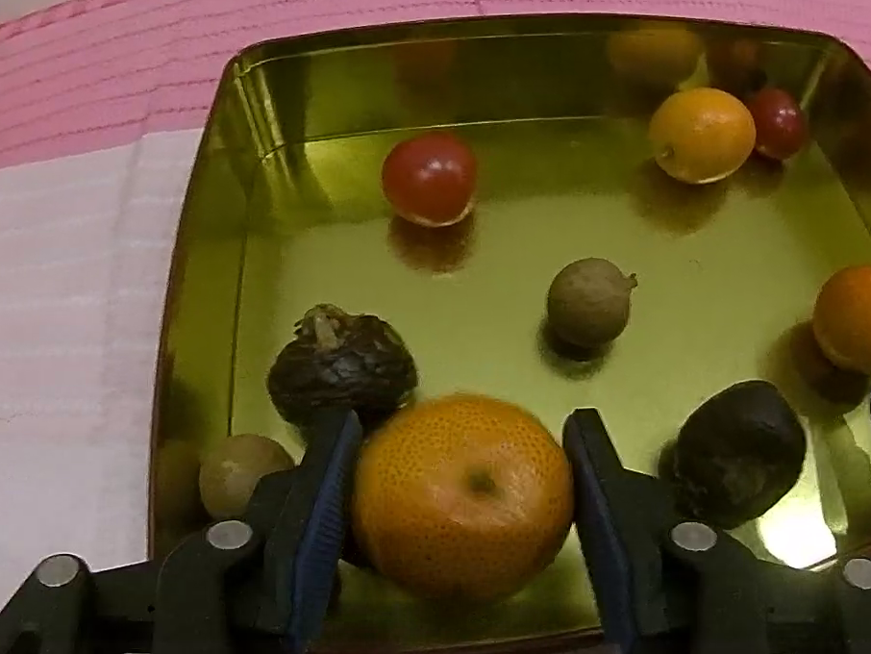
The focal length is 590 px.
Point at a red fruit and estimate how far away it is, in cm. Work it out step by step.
Pixel: (431, 170)
Endpoints: (381, 179), (475, 179)
Span in pixels = 475 − 381 = 94 px
Physical span ≈ 2.9 cm
Distance = focal length × physical span ÷ span in pixels = 590 × 2.9 ÷ 94 = 18.2 cm
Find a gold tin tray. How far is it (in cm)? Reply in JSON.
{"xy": [286, 227], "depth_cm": 19.5}
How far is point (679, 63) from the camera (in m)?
0.202
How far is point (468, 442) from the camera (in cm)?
9.7
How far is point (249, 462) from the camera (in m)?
0.123
